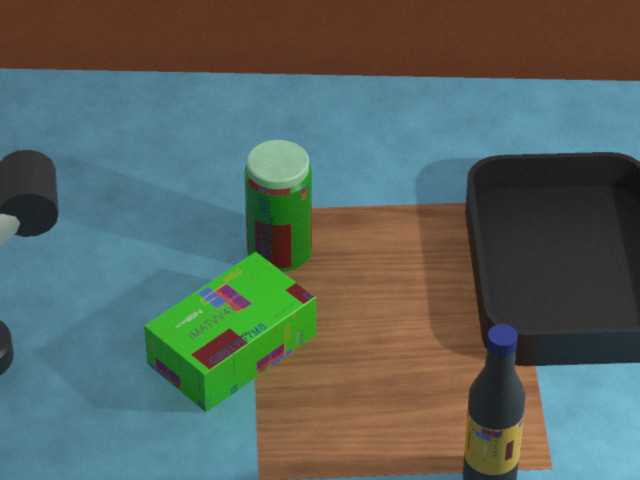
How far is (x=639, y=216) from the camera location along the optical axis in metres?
2.542

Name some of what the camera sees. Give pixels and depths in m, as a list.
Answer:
- box (230, 331): 2.318 m
- bottle (495, 412): 2.133 m

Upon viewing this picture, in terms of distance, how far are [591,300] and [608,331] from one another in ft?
0.361

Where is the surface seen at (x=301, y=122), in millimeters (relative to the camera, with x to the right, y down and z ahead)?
(-24, -154, 2673)

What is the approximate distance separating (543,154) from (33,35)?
1.704m

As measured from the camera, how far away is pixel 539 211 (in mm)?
2548

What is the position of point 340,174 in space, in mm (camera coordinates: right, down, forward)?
(26, -84, 2602)

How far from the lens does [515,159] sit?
254.4cm

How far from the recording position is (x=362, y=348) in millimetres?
2388

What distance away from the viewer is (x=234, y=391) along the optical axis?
233.7 cm

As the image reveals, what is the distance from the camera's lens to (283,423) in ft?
7.569

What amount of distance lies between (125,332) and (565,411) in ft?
1.719

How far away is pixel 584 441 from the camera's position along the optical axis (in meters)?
2.289

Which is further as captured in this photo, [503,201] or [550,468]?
[503,201]

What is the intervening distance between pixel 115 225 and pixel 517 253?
0.499 metres

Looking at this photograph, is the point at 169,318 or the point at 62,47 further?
the point at 62,47

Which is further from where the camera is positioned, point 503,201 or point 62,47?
point 62,47

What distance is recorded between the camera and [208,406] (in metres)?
2.314
